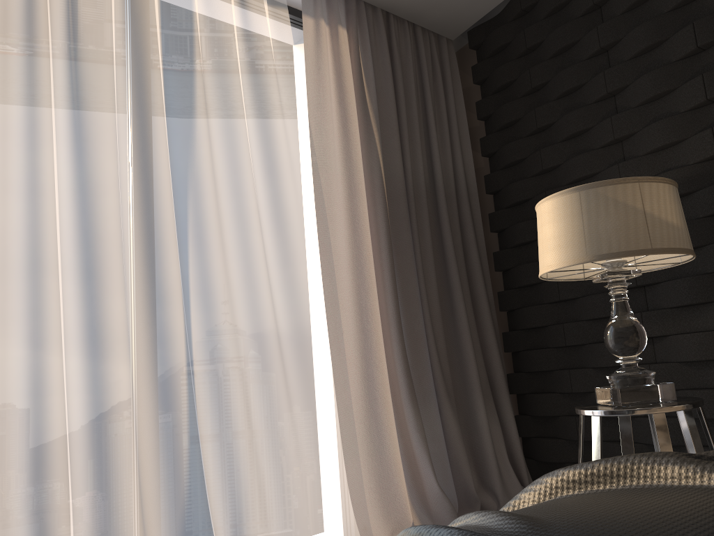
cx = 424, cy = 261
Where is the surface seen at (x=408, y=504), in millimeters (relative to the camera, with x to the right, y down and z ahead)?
(-65, 954, 2416)

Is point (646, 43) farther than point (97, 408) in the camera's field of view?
Yes

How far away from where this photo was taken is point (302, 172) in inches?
100

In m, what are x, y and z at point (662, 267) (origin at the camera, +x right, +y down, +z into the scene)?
(0.78, 0.02, 2.01)

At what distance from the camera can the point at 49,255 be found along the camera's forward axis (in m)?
1.78

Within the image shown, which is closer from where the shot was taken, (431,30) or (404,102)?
(404,102)

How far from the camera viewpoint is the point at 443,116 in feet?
10.4

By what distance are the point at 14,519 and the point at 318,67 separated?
6.37 feet

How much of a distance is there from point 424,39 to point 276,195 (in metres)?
1.34

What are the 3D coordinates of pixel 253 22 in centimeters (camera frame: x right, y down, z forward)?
(-69, -97, 248)

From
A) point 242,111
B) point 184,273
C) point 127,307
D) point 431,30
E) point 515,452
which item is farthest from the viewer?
point 431,30

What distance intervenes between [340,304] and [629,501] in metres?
1.97

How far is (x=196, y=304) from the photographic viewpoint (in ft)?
7.05

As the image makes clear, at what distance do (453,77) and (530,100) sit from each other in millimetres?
582

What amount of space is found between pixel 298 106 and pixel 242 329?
0.98 meters

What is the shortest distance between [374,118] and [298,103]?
35cm

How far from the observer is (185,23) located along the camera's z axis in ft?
7.43

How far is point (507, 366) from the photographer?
3083 millimetres

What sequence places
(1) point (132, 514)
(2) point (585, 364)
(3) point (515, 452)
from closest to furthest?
(1) point (132, 514) → (2) point (585, 364) → (3) point (515, 452)

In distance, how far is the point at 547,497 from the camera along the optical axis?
77 centimetres

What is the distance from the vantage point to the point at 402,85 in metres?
2.97

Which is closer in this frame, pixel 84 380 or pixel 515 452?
pixel 84 380

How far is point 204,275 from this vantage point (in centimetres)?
216
